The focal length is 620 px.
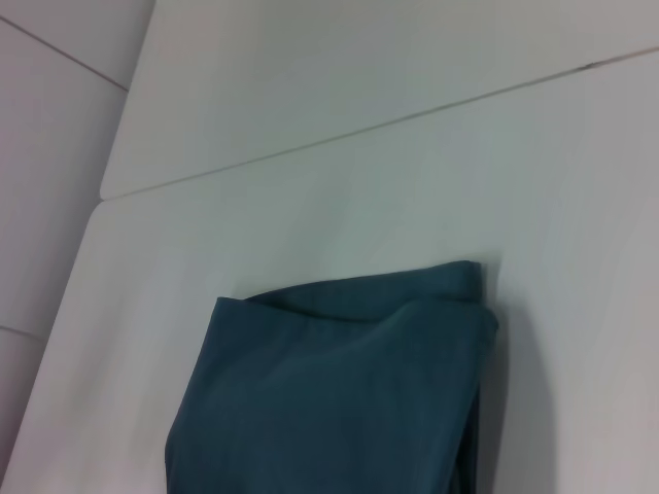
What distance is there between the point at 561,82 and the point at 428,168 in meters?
0.11

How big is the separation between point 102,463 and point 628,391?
0.54 metres

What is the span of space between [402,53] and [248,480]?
37.0 centimetres

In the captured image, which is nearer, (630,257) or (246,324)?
(630,257)

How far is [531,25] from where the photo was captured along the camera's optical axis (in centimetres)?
45.0

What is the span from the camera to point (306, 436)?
446 millimetres

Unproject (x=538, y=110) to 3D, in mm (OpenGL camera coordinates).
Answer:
(135, 93, -420)

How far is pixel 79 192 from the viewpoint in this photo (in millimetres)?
950

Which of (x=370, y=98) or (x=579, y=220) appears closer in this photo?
(x=579, y=220)

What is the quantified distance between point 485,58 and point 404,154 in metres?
0.09

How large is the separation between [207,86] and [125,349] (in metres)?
0.34

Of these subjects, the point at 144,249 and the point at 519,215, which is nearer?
the point at 519,215

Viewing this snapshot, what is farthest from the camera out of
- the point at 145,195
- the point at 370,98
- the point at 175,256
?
the point at 145,195

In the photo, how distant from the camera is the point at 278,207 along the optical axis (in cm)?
59.1

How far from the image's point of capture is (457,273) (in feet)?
1.38

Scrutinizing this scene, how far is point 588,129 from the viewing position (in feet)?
1.28

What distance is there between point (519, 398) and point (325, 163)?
0.936ft

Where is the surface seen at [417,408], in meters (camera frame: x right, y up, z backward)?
(0.052, -0.101, -0.397)

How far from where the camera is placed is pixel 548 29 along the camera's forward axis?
1.438ft

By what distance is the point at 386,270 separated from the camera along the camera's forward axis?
0.47 meters

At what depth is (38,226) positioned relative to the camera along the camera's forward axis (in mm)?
911

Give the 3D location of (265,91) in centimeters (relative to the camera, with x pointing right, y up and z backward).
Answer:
(-7.7, 17.4, -68.3)

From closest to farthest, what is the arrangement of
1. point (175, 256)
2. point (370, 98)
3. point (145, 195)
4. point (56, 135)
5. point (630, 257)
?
point (630, 257) < point (370, 98) < point (175, 256) < point (145, 195) < point (56, 135)
